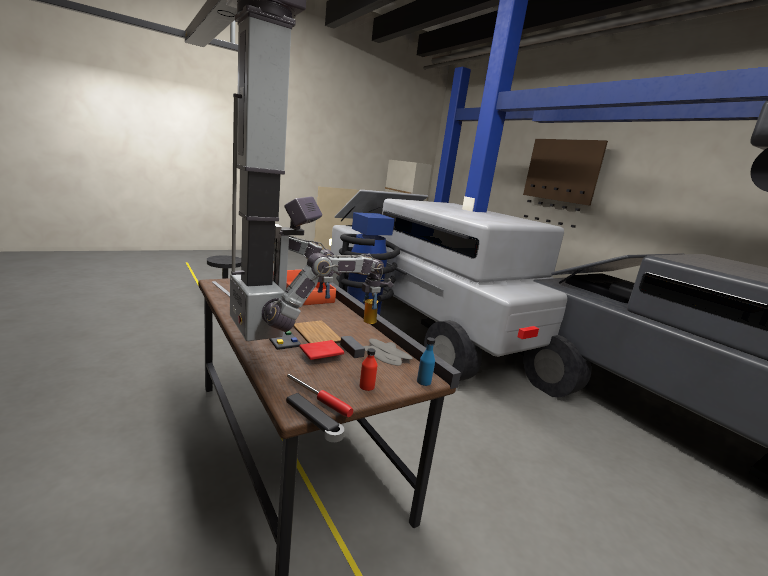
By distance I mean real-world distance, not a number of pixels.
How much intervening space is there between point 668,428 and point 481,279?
198.7 cm

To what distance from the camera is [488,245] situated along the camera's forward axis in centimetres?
341.7

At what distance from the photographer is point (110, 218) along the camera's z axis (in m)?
6.165

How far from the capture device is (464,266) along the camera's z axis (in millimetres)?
3588

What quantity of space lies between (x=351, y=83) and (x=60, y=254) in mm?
5507

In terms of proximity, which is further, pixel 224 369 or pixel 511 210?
pixel 511 210

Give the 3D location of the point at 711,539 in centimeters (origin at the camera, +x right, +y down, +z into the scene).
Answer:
(187.9, 144.3, 231.1)

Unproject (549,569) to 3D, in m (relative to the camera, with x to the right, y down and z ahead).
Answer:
(0.824, 1.401, 2.005)

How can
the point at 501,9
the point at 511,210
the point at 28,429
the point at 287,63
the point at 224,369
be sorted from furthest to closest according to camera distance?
1. the point at 511,210
2. the point at 501,9
3. the point at 224,369
4. the point at 28,429
5. the point at 287,63

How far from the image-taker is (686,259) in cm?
310.0

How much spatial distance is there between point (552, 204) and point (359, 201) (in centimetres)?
310.8

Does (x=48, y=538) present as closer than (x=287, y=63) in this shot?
No

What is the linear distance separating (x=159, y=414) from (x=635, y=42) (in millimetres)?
7028

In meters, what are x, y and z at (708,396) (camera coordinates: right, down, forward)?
(2.196, 0.734, 2.726)

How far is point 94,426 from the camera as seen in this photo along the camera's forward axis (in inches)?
101.09

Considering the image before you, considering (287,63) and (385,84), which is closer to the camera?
(287,63)

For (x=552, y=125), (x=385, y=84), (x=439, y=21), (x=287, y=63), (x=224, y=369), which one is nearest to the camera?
(x=287, y=63)

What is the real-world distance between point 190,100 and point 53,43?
5.462ft

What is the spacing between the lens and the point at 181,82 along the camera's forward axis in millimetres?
6105

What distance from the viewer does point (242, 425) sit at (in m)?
2.752

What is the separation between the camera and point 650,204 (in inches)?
213.67

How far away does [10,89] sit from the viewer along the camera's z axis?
5.170 metres

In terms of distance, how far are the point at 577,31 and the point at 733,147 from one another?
2.443 m
